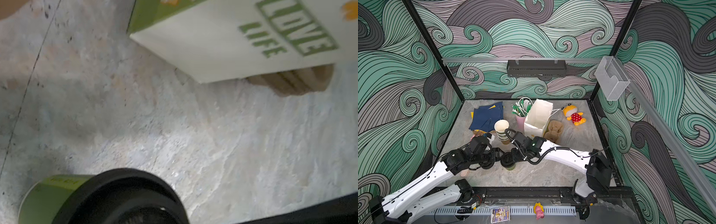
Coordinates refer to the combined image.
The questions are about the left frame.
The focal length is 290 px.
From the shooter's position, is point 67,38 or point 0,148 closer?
point 0,148

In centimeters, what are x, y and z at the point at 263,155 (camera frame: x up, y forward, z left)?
(-5.6, 42.8, -10.7)

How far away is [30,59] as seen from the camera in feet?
0.698

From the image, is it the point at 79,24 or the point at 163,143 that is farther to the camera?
the point at 163,143

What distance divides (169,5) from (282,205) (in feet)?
1.074

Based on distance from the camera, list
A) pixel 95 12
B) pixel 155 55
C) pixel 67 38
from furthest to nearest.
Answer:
pixel 155 55, pixel 95 12, pixel 67 38

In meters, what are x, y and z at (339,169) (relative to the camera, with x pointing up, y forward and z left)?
(-0.096, 0.583, -0.265)

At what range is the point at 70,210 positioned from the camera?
0.396ft

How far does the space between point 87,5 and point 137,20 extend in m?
0.047

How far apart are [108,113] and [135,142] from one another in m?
0.040

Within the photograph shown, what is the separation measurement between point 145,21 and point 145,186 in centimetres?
16.1

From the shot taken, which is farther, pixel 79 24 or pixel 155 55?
pixel 155 55

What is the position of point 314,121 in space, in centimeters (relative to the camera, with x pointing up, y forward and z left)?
(-1.7, 52.9, -20.4)

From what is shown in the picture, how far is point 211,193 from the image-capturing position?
35.3 centimetres

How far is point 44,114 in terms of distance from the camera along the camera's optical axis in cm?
21.8

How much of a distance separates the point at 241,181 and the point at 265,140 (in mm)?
72

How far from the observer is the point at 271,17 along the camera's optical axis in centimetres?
22.1

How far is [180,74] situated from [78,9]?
5.05 inches

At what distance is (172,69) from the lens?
1.047 feet

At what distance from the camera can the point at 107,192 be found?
0.133 metres

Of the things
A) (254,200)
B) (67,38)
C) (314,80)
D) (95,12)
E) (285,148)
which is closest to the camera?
(67,38)

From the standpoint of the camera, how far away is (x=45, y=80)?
0.220 meters

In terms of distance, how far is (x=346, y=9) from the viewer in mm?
210
